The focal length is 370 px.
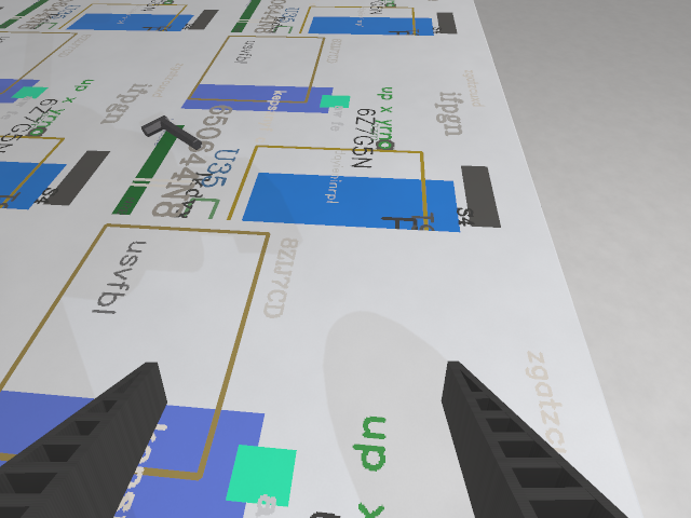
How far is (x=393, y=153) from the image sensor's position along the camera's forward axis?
0.29 metres

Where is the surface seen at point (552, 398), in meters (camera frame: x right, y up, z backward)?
(0.099, -0.067, -0.176)

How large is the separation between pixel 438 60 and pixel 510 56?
2.12 metres

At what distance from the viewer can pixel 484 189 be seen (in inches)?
10.46

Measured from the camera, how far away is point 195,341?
0.20 m

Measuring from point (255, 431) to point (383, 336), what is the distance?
0.08 metres

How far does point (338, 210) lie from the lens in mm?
255

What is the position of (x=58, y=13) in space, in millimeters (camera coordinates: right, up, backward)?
(-379, 325, -486)

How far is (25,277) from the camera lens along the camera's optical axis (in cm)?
22.6

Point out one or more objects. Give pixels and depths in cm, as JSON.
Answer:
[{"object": "hex key", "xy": [172, 130], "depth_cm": 30.6}]

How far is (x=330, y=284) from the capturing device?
21.8 cm

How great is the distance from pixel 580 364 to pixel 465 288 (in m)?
0.07

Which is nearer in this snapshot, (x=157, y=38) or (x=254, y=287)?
(x=254, y=287)

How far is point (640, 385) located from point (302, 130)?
1.13m

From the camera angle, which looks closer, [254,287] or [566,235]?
[254,287]

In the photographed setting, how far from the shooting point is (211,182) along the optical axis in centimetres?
27.6

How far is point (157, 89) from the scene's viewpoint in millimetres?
362

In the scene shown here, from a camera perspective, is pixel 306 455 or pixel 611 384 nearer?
pixel 306 455
